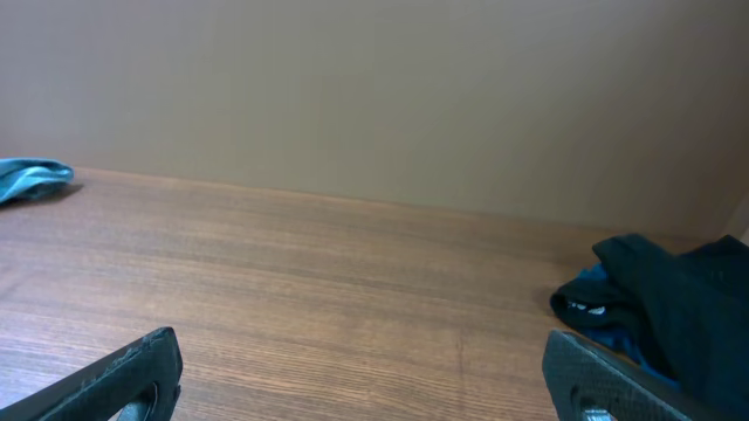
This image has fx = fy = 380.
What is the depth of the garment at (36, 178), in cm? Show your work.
Physical span ~ 5.7 cm
Opposite edges: (36, 158), (36, 198)
Span in the image = 198 - 158 = 40 px
Depth = focal length * physical span / span in the image = 380 * 5.7 / 40 = 54.1 cm
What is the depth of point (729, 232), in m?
0.57
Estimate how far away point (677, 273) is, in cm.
35.4
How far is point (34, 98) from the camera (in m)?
0.62
